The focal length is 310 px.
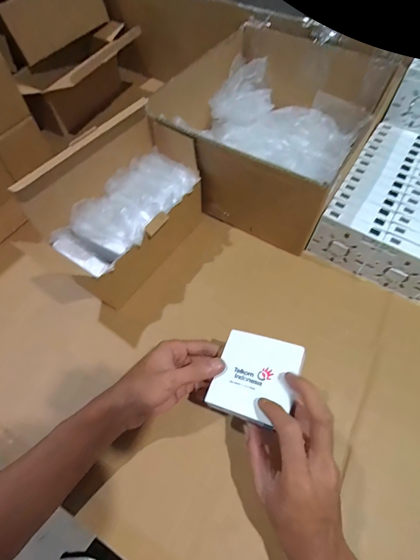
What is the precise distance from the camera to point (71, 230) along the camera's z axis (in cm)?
40.6

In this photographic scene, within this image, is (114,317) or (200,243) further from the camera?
(200,243)

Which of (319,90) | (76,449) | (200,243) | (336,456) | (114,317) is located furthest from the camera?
(319,90)

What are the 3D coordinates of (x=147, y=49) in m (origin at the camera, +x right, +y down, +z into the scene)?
(-0.148, -0.545, 0.725)

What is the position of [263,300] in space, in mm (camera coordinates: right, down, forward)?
(84, 32, 476)

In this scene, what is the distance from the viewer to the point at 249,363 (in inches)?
12.97

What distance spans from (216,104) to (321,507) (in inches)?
23.68

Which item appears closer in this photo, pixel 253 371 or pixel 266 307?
pixel 253 371

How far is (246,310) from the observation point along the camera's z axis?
47.1cm

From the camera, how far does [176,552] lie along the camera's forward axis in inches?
17.21

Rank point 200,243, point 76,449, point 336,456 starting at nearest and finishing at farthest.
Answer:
1. point 76,449
2. point 336,456
3. point 200,243

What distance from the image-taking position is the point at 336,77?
564 millimetres

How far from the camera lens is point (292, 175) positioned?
384 mm

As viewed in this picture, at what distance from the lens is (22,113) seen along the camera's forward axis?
533 mm

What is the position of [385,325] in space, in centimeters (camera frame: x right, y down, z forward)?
(25.6, 6.6, 44.8)

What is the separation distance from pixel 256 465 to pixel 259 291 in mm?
247

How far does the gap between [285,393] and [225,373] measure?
0.065 metres

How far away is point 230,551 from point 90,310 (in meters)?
0.408

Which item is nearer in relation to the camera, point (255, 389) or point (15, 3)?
point (255, 389)

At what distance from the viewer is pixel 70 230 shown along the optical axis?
40.6 centimetres

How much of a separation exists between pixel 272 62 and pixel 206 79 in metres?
0.255

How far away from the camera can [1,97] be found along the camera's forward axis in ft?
1.625

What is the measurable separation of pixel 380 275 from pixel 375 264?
2.4cm
